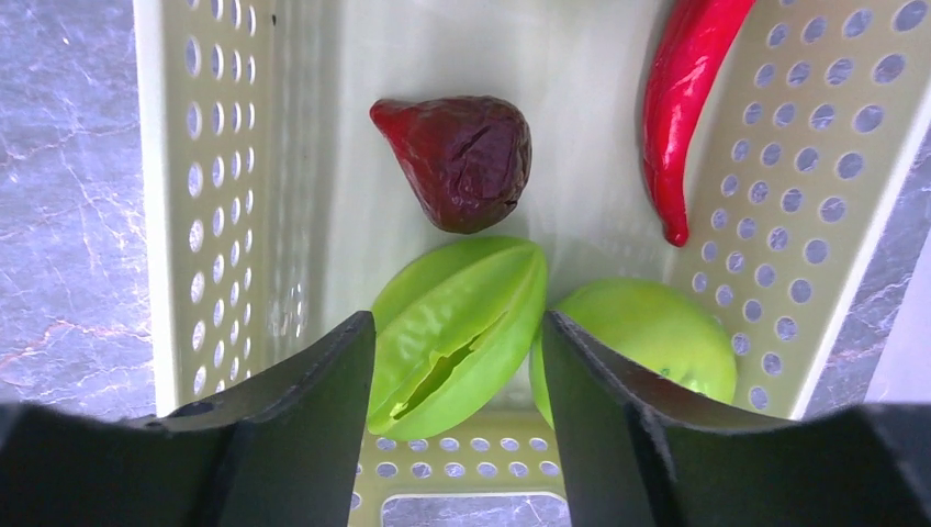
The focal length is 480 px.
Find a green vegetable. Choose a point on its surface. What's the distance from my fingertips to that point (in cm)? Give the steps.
Where the fingertips would meet: at (458, 318), depth ~ 15.0 cm
Green vegetable: at (635, 313), depth ~ 17.6 cm
Ahead = object depth - fingertip depth = 17.6 - 15.0 = 2.6 cm
Right of the fingertips ~ 6.5 cm
Down from the fingertips ~ 0.1 cm
Total distance = sqrt(ahead**2 + right**2 + down**2) = sqrt(2.6**2 + 6.5**2 + 0.1**2) = 7.0 cm
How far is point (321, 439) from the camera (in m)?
0.09
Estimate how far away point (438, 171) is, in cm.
15.9
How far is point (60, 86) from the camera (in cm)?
16.8
